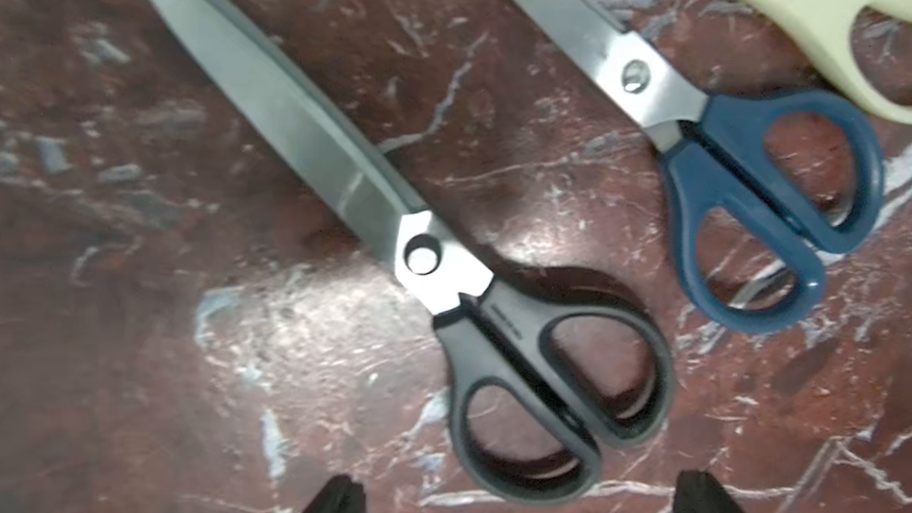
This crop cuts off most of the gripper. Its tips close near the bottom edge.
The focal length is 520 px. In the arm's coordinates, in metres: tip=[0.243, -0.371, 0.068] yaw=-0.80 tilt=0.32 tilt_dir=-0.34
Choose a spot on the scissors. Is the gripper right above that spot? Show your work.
Scissors: at (497, 325)
Spot straight below the gripper: (471, 347)
Offset right in the picture ≈ 0.007 m
Offset up in the picture ≈ 0.006 m
Picture right, in the arm's axes = (cos(yaw), sin(yaw)) = (cos(-0.80), sin(-0.80)) = (0.697, -0.717)
Picture up, in the arm's axes = (-sin(yaw), cos(yaw)) = (0.717, 0.697)
Move = offset right × picture right + offset up × picture up = 0.007 × (0.697, -0.717) + 0.006 × (0.717, 0.697) = (0.009, -0.001) m
New position = tip + move = (0.243, -0.371) + (0.009, -0.001) = (0.252, -0.372) m
Distance to move = √(0.009² + (-0.001)²) = 0.009 m
Lined up (within 0.02 m)? 0.009 < 0.02, so yes
